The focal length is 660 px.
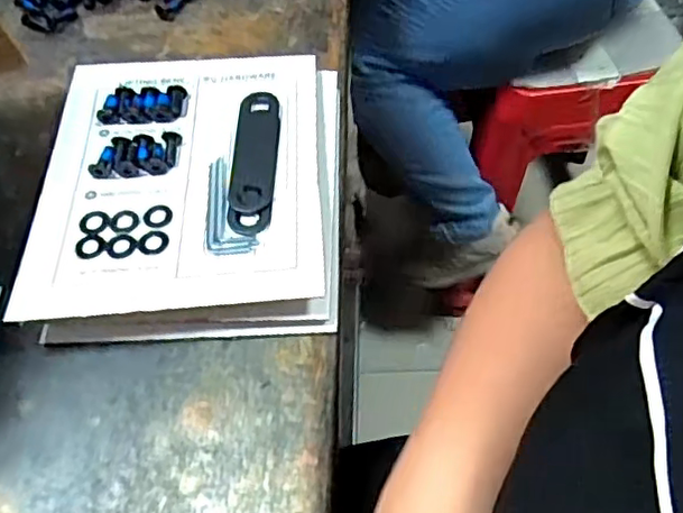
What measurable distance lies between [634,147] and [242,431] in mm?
293

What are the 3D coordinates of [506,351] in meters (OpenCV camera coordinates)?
(0.084, 0.048, 0.326)

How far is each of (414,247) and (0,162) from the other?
0.615 metres

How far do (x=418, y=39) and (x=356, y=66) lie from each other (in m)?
0.089

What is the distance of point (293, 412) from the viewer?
0.429 meters

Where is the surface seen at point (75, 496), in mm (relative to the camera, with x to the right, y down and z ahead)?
(-153, 140, 417)

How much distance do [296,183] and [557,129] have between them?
0.560 metres

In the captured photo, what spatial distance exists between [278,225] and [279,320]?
0.215 ft

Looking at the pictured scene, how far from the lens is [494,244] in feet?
3.264

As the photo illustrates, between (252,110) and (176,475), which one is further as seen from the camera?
(252,110)

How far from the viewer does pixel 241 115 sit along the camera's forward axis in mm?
521

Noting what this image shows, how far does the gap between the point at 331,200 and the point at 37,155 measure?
0.790 ft

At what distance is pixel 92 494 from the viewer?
416 millimetres

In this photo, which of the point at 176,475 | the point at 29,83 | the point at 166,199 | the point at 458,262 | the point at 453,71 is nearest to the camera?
the point at 176,475

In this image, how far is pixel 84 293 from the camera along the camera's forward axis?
445mm

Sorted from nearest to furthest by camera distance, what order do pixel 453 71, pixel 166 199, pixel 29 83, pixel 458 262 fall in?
pixel 166 199 → pixel 29 83 → pixel 453 71 → pixel 458 262

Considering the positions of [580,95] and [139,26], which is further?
[580,95]

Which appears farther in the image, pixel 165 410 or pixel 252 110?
pixel 252 110

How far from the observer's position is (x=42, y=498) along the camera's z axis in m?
0.417

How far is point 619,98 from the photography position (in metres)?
0.878

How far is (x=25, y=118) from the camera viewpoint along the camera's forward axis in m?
0.575

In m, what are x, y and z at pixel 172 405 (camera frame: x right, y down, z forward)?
(-0.104, 0.094, 0.441)

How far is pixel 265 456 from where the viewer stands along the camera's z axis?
1.361ft
